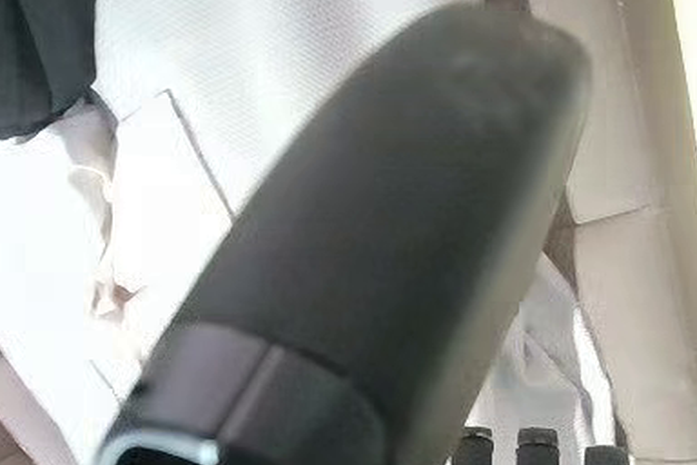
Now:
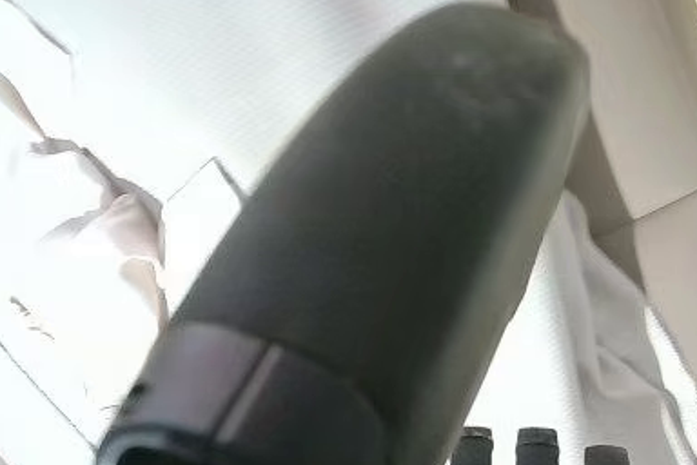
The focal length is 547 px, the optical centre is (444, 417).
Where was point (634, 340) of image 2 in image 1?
[561, 336]
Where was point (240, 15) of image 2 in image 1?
out of view
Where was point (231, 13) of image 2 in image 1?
out of view
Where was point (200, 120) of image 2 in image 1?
[159, 48]
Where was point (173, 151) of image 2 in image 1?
[132, 72]
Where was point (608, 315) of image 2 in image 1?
[534, 309]
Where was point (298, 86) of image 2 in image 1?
[255, 32]
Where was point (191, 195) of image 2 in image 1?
[143, 121]
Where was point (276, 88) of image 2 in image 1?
[234, 30]
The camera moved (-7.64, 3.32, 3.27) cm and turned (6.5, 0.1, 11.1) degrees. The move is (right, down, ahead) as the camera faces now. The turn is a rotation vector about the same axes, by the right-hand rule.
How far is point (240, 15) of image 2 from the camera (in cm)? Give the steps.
In image 1: out of view, so can't triangulate
Estimated depth ≈ 36.1 cm
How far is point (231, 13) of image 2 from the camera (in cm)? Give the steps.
In image 1: out of view, so can't triangulate
Estimated depth ≈ 36.0 cm
